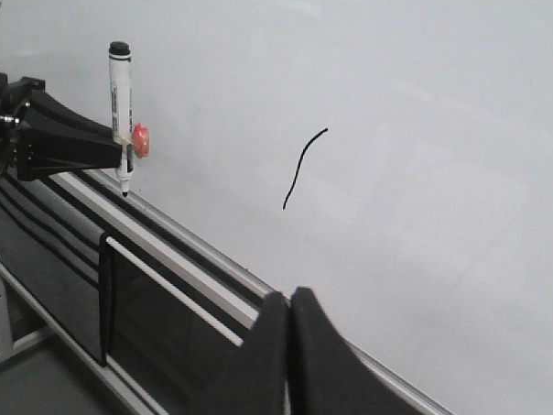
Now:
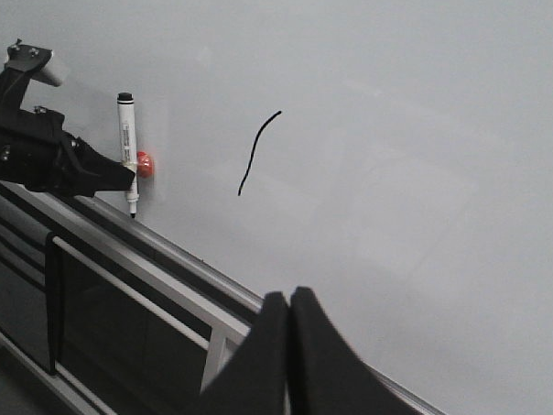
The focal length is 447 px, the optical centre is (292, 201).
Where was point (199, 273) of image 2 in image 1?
[240, 279]
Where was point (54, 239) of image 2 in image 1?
[107, 239]
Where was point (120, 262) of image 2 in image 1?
[166, 264]
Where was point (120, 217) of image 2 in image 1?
[170, 223]
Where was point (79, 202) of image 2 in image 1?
[127, 204]
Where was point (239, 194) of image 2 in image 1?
[284, 207]
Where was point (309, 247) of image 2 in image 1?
[349, 260]
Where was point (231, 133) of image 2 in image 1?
[273, 145]
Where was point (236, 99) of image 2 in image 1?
[279, 112]
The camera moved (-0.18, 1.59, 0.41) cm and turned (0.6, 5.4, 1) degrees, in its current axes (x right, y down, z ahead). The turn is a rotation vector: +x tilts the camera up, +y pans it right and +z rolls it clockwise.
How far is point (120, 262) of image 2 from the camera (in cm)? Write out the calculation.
In image 1: (166, 264)
Lens distortion: small
With the camera's turn undone = (166, 264) rotated by (-0.6, -5.4, -1) degrees = (120, 274)
Shift in y = 274 − 262 = 12 px
Pixels from centre = 274 − 201 = 73 px
Depth = (focal length × move down − pixels from centre × move ahead) / shift = (447 × 1.59 − 73 × 0.41) / 12 = (710.73 − 29.93) / 12 = 680.8 / 12 = 56.7 cm
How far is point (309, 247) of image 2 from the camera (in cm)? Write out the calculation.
In image 1: (349, 260)
Lens distortion: small
With the camera's turn undone = (349, 260) rotated by (-0.6, -5.4, -1) degrees = (308, 264)
Shift in y = 264 − 247 = 17 px
Pixels from centre = 264 − 201 = 63 px
Depth = (focal length × move down − pixels from centre × move ahead) / shift = (447 × 1.59 − 63 × 0.41) / 17 = (710.73 − 25.83) / 17 = 684.9 / 17 = 40.3 cm
